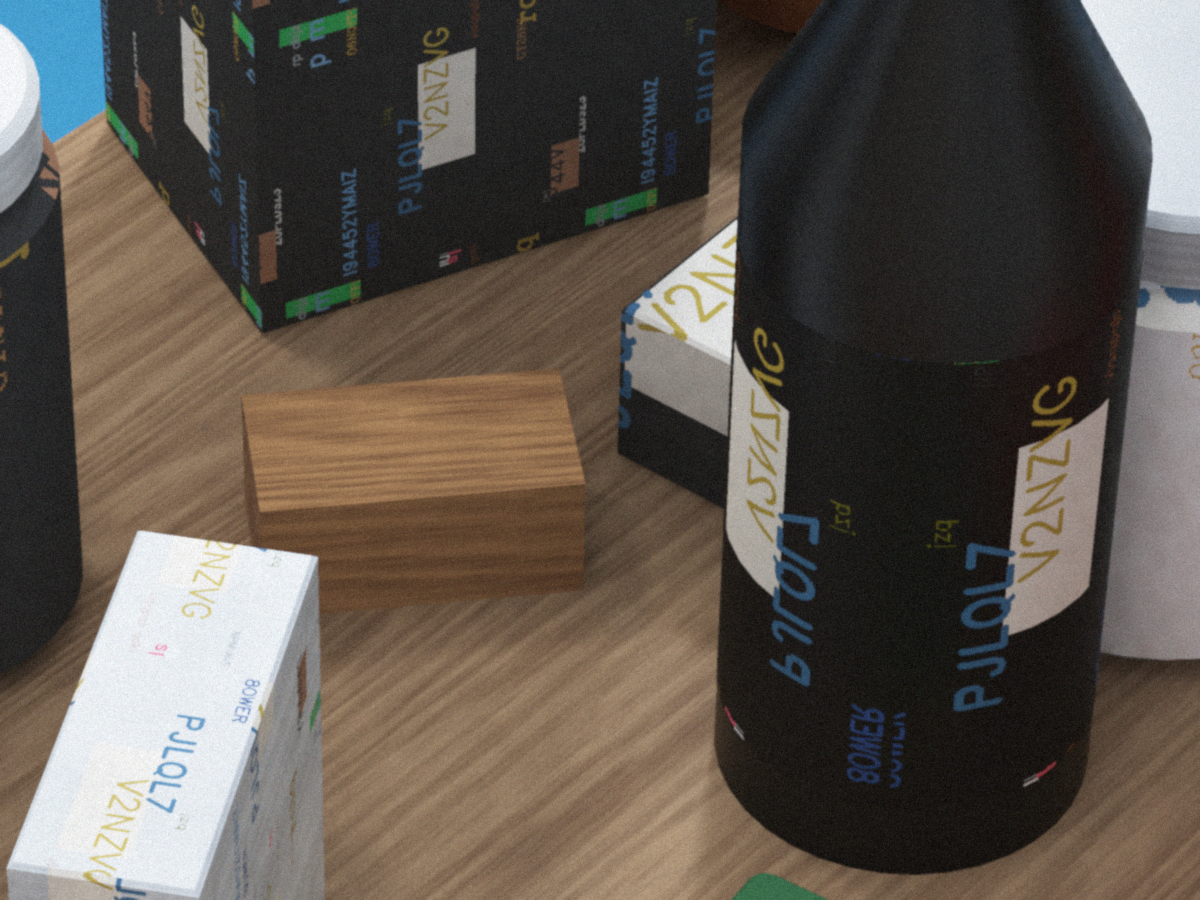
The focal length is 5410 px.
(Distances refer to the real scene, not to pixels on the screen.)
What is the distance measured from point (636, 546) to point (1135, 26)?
0.428 ft

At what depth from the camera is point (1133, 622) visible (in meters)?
0.925

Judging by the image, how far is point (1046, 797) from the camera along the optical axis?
2.951 feet

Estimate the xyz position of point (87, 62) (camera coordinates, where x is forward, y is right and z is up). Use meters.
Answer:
(2.434, -0.231, 0.174)

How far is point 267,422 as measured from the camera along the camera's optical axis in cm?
94.3

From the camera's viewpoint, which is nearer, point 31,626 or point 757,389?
point 757,389

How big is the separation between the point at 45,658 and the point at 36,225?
9.4 cm

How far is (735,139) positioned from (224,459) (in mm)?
135

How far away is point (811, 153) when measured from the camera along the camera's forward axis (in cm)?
81.9

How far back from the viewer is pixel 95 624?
940 millimetres

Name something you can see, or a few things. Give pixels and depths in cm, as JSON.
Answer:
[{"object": "block", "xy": [420, 488], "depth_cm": 93.1}]

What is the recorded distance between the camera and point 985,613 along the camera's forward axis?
861 millimetres

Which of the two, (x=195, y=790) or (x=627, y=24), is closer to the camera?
(x=195, y=790)

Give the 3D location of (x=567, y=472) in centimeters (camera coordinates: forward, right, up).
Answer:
(93.5, -0.6, -0.4)

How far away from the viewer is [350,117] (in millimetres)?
977

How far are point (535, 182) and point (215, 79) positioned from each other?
0.067 metres

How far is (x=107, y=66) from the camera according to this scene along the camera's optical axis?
40.76 inches

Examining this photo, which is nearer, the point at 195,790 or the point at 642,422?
the point at 195,790
